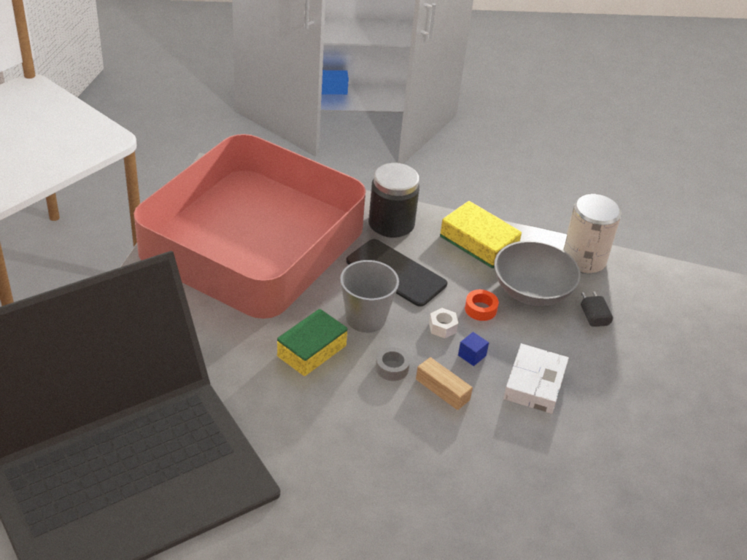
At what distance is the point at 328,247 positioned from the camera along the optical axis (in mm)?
1619

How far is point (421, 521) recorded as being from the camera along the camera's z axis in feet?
4.303

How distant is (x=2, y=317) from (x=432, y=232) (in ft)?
2.361

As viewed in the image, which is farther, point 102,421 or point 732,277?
point 732,277

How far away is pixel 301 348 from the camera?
4.802ft

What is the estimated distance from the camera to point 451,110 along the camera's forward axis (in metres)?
3.395

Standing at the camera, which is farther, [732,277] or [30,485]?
[732,277]

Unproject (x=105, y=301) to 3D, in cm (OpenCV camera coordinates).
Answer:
(-34.7, 2.8, 135.2)

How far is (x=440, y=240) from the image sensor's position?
1718 millimetres

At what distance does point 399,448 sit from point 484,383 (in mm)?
174

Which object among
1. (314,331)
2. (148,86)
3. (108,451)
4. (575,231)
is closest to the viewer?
(108,451)

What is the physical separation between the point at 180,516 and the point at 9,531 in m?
0.201

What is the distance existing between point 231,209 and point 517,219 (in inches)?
58.84

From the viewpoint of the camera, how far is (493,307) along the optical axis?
1.582 meters

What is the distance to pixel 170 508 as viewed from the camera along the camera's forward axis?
50.61 inches

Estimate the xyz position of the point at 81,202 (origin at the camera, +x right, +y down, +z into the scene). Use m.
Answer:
(-0.836, -0.222, 2.992)

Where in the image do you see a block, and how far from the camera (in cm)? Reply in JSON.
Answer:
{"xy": [443, 383], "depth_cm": 144.7}

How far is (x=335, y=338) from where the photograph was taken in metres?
1.487

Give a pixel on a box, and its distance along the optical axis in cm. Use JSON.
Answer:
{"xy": [535, 378], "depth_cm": 146.9}
